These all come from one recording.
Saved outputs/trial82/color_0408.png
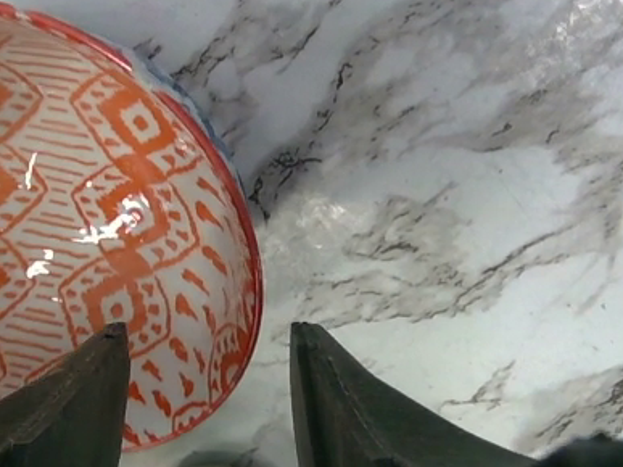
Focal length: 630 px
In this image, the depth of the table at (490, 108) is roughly 17 centimeters.
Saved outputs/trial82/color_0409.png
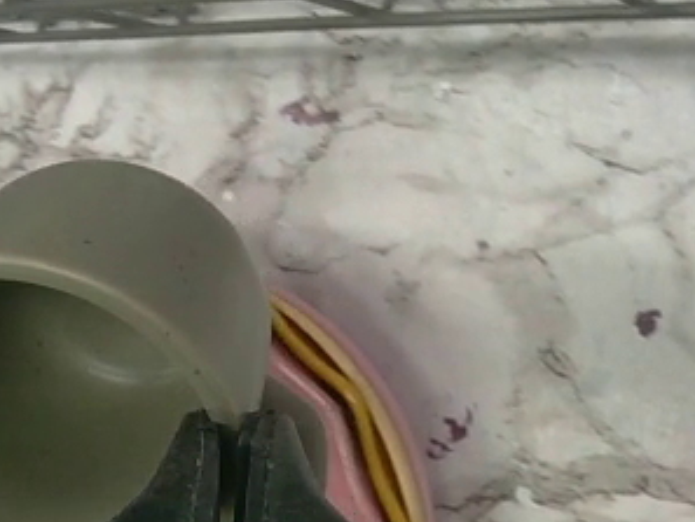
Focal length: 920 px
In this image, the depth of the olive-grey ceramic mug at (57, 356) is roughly 18 centimeters.
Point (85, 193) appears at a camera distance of 15 centimeters.
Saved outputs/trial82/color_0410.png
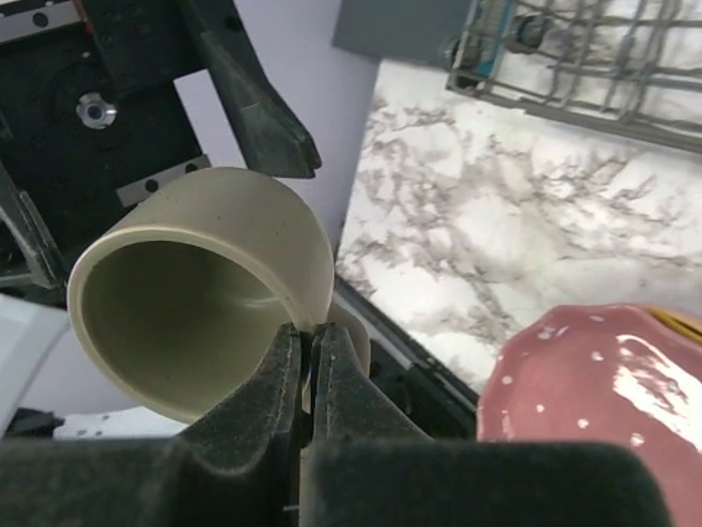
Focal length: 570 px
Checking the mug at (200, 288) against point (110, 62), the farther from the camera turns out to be point (110, 62).
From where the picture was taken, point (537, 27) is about 44 centimeters away.
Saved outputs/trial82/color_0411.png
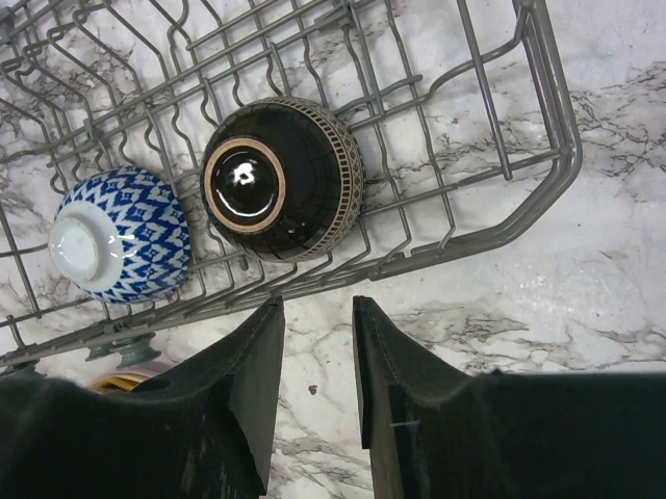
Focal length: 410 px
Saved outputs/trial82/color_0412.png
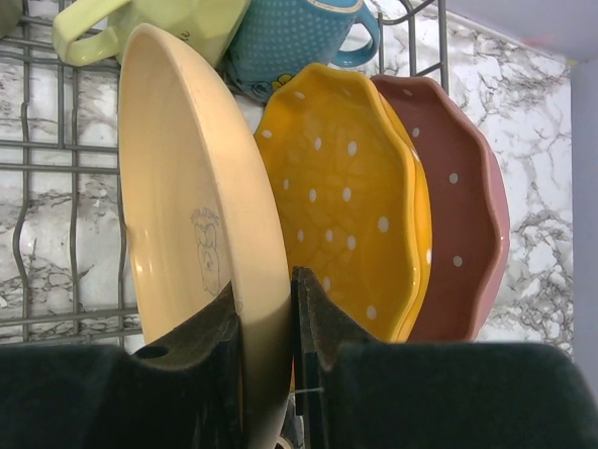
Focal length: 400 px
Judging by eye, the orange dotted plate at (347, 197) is 22 centimeters from the camera.
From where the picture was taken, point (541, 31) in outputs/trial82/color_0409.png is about 31 centimeters away.
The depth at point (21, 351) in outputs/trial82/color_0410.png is 37 centimeters.
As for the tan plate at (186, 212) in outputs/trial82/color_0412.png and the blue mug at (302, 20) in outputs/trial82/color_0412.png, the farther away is the blue mug.
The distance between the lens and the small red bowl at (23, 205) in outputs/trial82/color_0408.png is 18 centimeters.
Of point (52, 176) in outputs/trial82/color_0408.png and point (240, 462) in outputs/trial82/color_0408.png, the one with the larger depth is point (240, 462) in outputs/trial82/color_0408.png.
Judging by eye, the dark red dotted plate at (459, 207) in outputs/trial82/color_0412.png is 21 centimeters from the camera.
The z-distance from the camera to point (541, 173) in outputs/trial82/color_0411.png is 25 centimeters.
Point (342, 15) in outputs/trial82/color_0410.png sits 73 centimeters from the camera.
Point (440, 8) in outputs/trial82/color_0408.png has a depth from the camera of 16 centimeters.
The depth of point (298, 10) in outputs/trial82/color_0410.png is 72 centimeters.
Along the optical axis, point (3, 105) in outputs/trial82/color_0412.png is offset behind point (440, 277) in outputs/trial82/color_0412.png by 4 centimeters.
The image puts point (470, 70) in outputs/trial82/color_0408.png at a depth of 16 centimeters.
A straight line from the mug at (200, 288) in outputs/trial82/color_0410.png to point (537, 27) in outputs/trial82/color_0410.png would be 38 centimeters long.
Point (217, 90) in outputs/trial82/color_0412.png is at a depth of 12 centimeters.
